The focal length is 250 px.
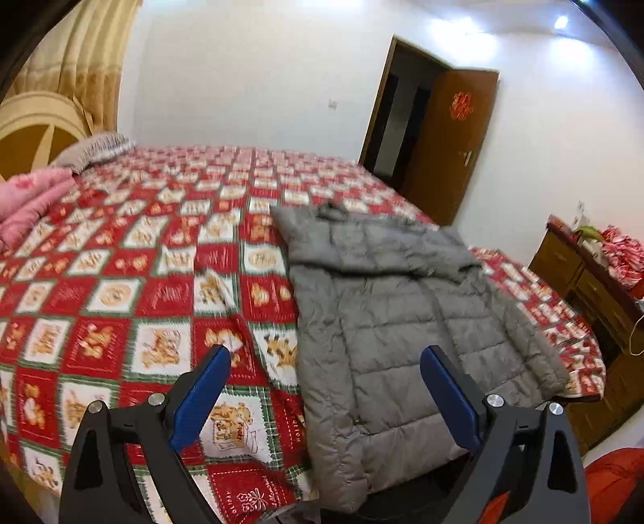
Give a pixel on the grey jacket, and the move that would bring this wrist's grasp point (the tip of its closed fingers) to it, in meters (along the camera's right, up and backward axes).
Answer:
(387,323), offset (0.082, -0.027, -0.184)

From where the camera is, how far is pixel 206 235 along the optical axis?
0.415 metres

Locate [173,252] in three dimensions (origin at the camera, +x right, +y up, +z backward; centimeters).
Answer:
(-25.0, 4.0, -35.3)

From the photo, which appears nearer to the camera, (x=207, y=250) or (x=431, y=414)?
(x=431, y=414)

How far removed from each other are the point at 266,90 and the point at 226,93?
36.1 centimetres

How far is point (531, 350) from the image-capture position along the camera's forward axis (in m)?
0.295

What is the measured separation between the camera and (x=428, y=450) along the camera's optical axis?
0.212 metres

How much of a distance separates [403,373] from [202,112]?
236.9 centimetres

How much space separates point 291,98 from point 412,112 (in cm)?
250.1

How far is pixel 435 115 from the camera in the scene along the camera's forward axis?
2.081 metres

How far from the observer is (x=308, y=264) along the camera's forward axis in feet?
1.185

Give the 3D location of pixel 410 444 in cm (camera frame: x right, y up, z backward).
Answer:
(9.4, -18.4, -21.4)

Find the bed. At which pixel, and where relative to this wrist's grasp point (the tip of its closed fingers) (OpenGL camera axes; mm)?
[140, 258], offset (-297, 64, -188)

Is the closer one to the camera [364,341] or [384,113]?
[364,341]

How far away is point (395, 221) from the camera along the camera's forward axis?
59.5 cm

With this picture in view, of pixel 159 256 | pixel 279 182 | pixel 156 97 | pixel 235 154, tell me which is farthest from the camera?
pixel 156 97

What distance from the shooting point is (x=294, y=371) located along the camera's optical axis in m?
0.250

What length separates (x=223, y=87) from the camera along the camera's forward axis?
153.5 cm

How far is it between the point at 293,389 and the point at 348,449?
0.083m
